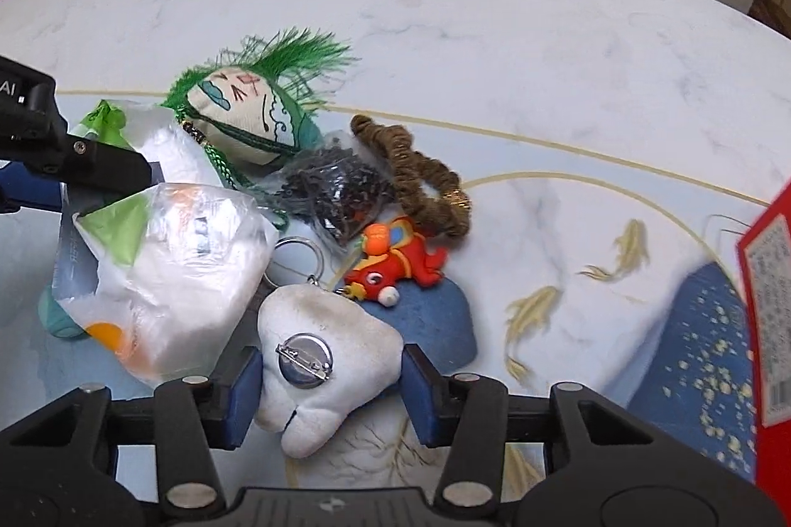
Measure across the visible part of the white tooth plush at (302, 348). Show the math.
True size ~ 4.4 cm
Endpoints: (262, 303), (354, 408)
Size in pixels = sqrt((354 - 262)**2 + (408 - 303)**2) = 140 px
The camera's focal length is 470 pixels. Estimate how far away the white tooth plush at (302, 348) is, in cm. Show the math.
Distance from the camera = focal length * true size / size in pixels = 470 * 4.4 / 140 = 14.8 cm
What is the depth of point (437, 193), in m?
0.218
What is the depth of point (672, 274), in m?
0.193
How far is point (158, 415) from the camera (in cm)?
7.8
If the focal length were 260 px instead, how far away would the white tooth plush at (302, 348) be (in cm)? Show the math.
Distance from the camera = focal length * true size / size in pixels = 260 * 4.4 / 140 = 8.2 cm
